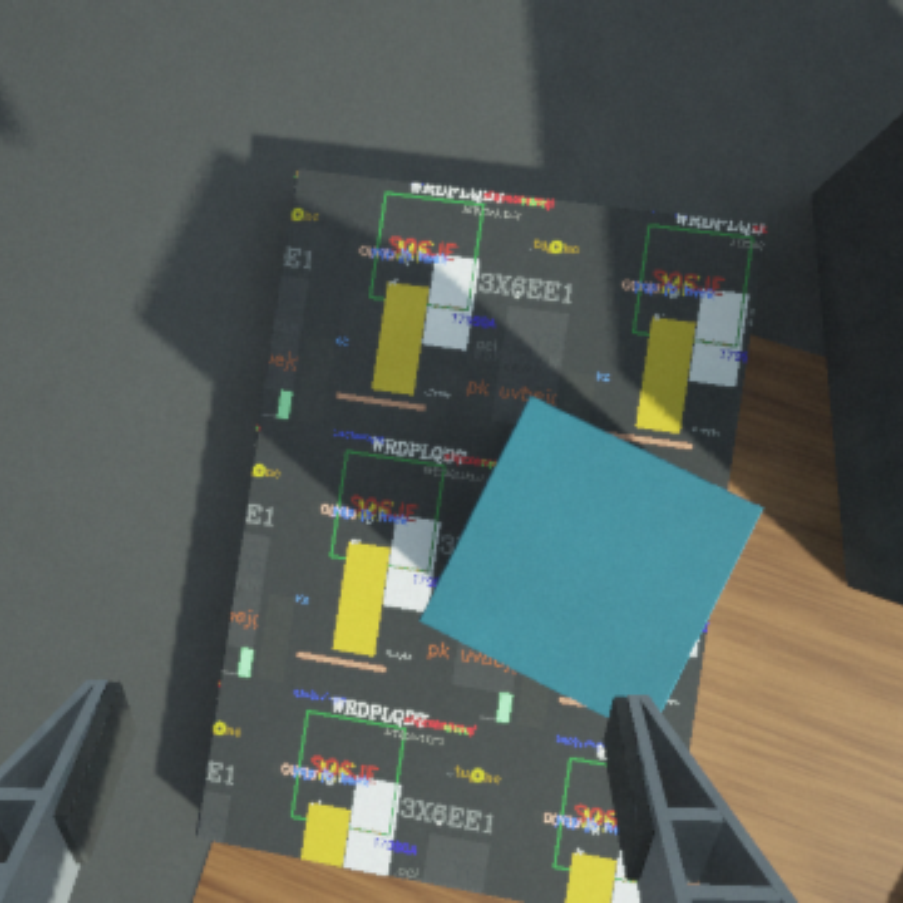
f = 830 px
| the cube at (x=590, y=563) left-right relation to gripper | right |
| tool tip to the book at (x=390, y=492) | 12 centimetres |
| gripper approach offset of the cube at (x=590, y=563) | 5 centimetres |
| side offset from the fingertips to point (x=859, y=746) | 13 centimetres to the right |
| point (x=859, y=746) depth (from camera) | 24 centimetres |
